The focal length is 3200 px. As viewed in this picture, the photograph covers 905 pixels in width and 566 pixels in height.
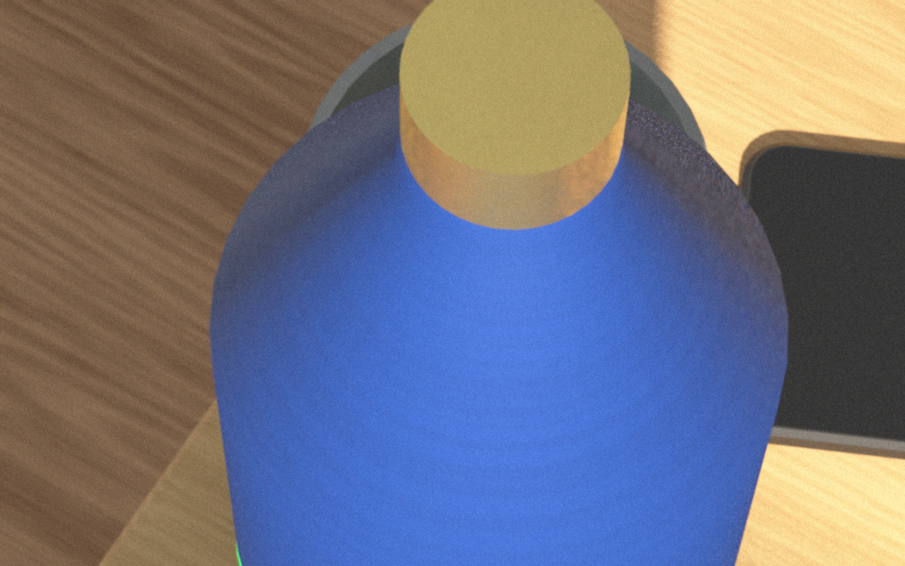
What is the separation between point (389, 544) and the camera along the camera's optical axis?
0.465m

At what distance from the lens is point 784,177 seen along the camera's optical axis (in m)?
0.749

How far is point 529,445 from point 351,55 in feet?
3.486

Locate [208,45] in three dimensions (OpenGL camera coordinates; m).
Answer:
(-0.115, 0.112, -1.504)

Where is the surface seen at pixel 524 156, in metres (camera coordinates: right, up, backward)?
(0.009, 0.016, -0.410)

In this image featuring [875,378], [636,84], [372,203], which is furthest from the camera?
[875,378]

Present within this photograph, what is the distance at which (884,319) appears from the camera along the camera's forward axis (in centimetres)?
73.4

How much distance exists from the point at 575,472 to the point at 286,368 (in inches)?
1.77

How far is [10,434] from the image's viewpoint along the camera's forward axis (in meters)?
1.420

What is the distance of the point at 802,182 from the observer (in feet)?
2.456

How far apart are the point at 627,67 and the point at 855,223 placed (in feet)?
1.105

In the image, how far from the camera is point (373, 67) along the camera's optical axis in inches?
25.37

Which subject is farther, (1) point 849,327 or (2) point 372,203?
(1) point 849,327

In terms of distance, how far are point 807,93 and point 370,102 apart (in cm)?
30.4

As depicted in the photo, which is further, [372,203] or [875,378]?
[875,378]

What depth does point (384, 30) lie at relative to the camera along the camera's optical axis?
1509 mm

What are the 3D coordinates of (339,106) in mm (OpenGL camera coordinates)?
(-23, 35, -640)

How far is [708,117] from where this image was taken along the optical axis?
765mm

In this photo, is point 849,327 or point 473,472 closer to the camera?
point 473,472

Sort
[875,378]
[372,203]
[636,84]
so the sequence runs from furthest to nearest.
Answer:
1. [875,378]
2. [636,84]
3. [372,203]

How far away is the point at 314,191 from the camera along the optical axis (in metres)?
0.462

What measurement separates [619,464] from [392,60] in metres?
0.206
